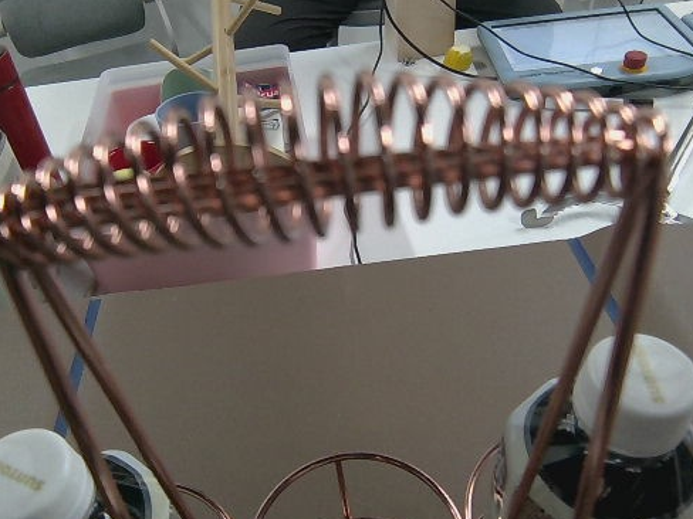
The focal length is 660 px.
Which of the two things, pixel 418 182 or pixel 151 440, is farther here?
pixel 151 440

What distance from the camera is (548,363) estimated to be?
18.13 inches

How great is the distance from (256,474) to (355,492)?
6.4 centimetres

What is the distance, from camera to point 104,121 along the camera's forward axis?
2.547 feet

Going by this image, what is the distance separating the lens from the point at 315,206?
0.08 meters

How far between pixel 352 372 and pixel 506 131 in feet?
1.30

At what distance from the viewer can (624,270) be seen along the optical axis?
508 millimetres

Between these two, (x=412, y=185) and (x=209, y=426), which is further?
(x=209, y=426)

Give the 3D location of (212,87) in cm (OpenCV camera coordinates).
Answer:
(-14.2, -18.2, 69.5)

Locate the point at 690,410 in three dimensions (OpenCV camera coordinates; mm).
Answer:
(89, 39, 175)

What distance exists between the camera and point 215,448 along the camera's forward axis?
0.43m

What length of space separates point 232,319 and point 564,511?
0.35m

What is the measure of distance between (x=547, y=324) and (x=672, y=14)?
0.79 m

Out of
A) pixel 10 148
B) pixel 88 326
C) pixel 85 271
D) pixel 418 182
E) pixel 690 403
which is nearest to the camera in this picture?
pixel 418 182

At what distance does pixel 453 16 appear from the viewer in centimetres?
102.9

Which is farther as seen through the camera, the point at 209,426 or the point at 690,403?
the point at 209,426

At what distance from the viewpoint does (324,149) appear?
0.09 m

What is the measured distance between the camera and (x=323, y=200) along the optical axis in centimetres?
8.5

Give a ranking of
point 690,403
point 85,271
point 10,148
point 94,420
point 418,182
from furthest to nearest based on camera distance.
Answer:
point 85,271 > point 10,148 > point 94,420 > point 690,403 > point 418,182

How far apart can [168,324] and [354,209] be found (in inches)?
17.90

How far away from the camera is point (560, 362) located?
46.1 centimetres

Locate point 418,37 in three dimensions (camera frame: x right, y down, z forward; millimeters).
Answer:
(111, -345, 1037)

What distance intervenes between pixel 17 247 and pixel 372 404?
0.38 m
